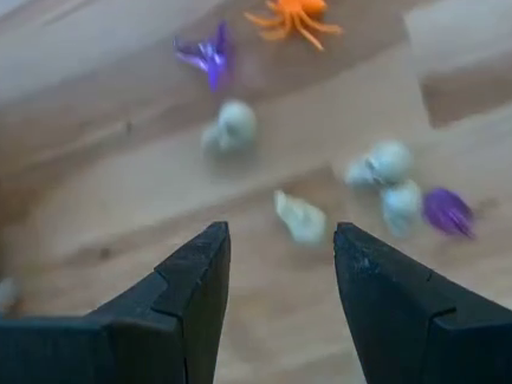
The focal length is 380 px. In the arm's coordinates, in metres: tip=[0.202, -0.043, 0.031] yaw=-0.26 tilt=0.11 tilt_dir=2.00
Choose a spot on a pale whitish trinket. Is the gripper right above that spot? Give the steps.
Pale whitish trinket: pixel (304, 219)
Going straight down, the gripper lands at: (284, 193)
Gap right in the picture: about 0.008 m
Gap up in the picture: about -0.011 m
Picture right, in the arm's axes = (cos(yaw), sin(yaw)) = (cos(-0.26), sin(-0.26)) = (0.966, -0.257)
Picture up, in the arm's axes = (-sin(yaw), cos(yaw)) = (0.257, 0.966)
Move = gap right * picture right + gap up * picture up = 0.008 * (0.966, -0.257) + (-0.011) * (0.257, 0.966) = (0.005, -0.013) m
New position = tip + move = (0.202, -0.043) + (0.005, -0.013) = (0.207, -0.056) m
Distance to move = sqrt(0.005^2 + (-0.013)^2) = 0.014 m
Lined up (within 0.02 m)? 0.014 < 0.02, so yes
